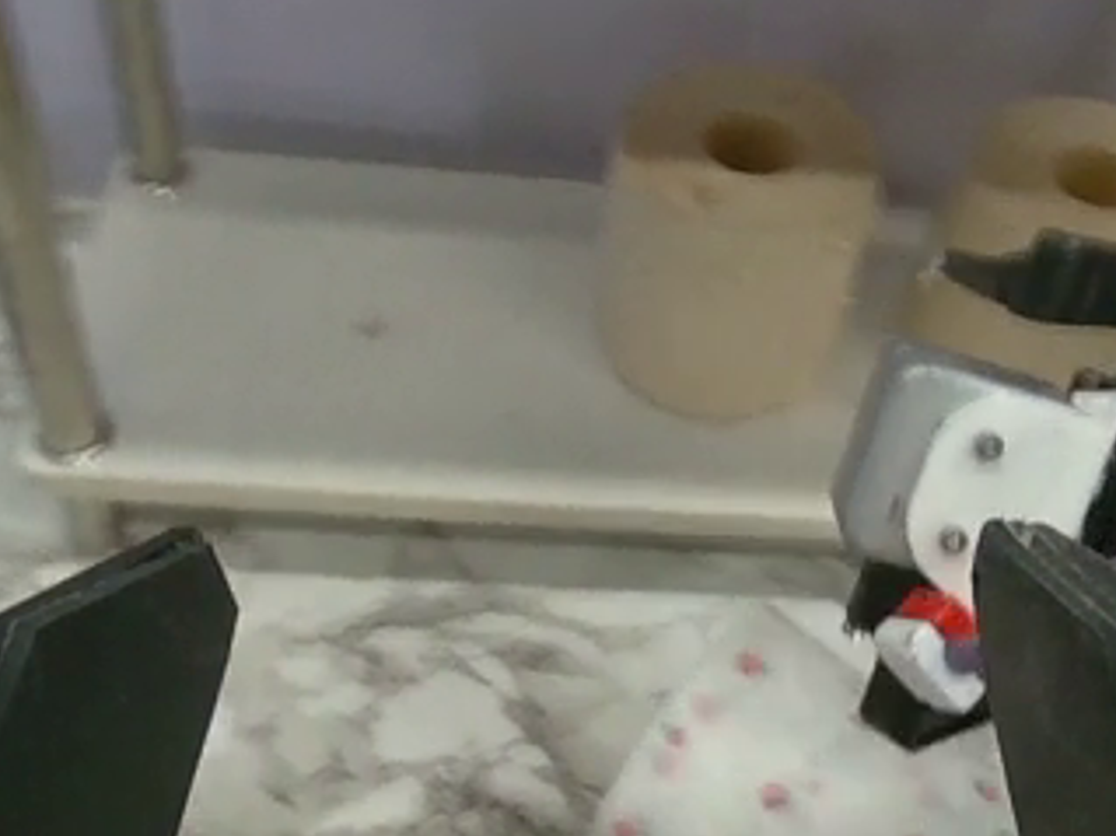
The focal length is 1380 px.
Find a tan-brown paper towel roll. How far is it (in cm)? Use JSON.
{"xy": [739, 190], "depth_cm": 53.6}
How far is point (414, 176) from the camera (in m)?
0.674
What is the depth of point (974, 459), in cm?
26.9
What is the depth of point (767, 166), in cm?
57.5
